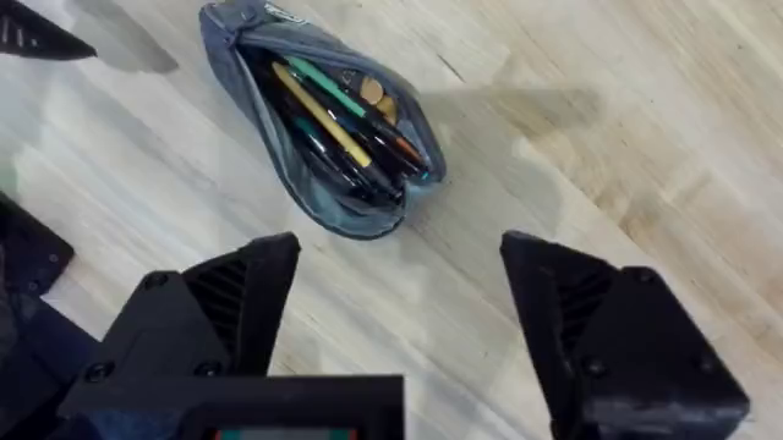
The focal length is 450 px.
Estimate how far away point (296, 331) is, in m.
0.46
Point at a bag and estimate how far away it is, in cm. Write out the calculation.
Position in the image: (245, 67)
Edges: (263, 140), (383, 65)
Size in the image = √((383 − 263)² + (140 − 65)²) = 142 px
Real size ≈ 10.3 cm
Distance = focal length × real size ÷ size in the image = 450 × 10.3 ÷ 142 = 32.6 cm
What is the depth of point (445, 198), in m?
0.42
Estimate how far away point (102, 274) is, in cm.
45.6
